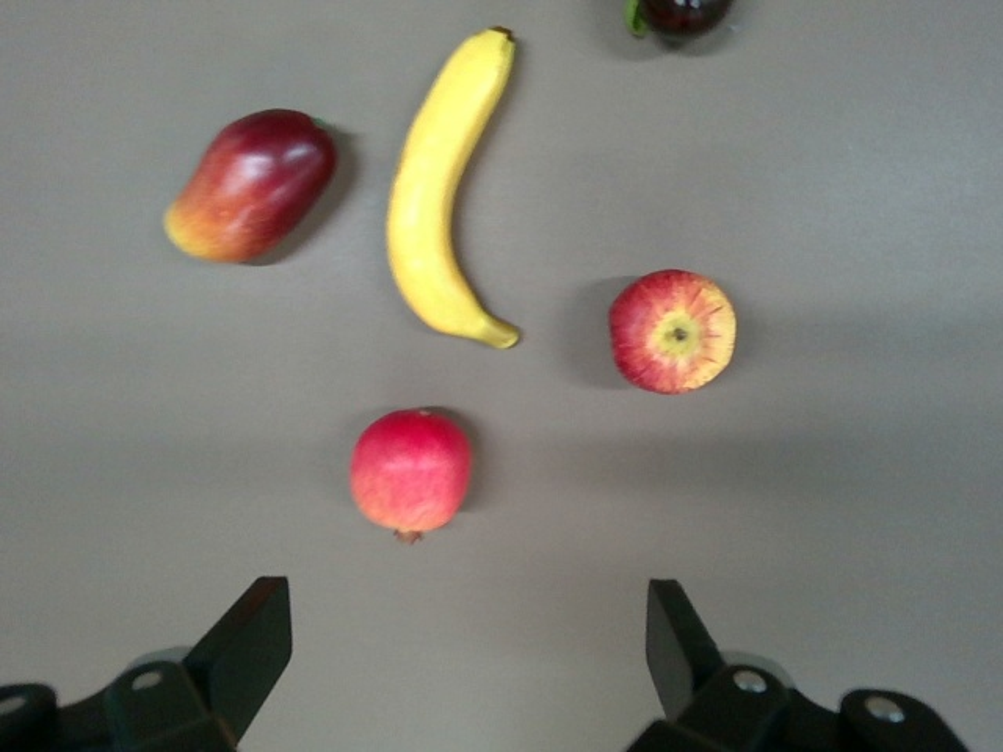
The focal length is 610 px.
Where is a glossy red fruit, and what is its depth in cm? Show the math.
Position in the image: (412, 458)
Opposite edges: (376, 524), (444, 417)
Span in pixels = √((444 − 376)² + (524 − 417)²) = 127 px
True span ≈ 7.9 cm
Distance from the camera = focal length × true span ÷ span in pixels = 610 × 7.9 ÷ 127 = 37.9 cm
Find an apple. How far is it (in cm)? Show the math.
Position in the image: (669, 317)
Opposite edges: (610, 332), (735, 332)
Span in pixels = 735 − 610 = 125 px
True span ≈ 6.9 cm
Distance from the camera = focal length × true span ÷ span in pixels = 610 × 6.9 ÷ 125 = 33.7 cm
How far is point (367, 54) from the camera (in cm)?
38.9
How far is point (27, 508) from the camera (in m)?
0.475
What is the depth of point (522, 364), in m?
0.415
